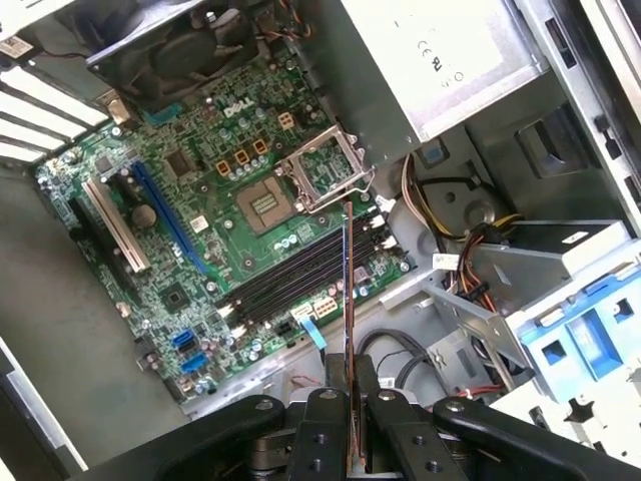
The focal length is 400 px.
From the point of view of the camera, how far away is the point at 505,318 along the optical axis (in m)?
0.218

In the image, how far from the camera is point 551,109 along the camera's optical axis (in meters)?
0.217

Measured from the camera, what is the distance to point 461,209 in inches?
14.53

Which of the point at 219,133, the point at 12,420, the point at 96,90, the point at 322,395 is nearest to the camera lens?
the point at 322,395

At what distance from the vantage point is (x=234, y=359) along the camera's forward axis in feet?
1.166

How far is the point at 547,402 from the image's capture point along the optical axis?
0.220 m

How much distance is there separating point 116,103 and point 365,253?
0.780ft

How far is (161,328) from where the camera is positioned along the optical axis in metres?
0.349

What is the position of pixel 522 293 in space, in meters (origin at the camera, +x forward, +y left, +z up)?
(0.288, -0.147, -0.035)

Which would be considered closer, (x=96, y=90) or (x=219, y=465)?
(x=219, y=465)

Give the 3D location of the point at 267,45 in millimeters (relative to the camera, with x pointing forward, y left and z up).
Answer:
(325, 44, 165)

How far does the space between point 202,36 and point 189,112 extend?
11.5cm

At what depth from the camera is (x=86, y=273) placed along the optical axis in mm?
338

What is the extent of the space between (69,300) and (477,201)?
1.166 feet

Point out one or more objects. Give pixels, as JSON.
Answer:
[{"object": "ram", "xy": [349, 290]}]

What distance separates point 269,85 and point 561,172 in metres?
0.239

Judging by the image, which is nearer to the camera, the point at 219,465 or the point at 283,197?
the point at 219,465

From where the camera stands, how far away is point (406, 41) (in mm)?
207
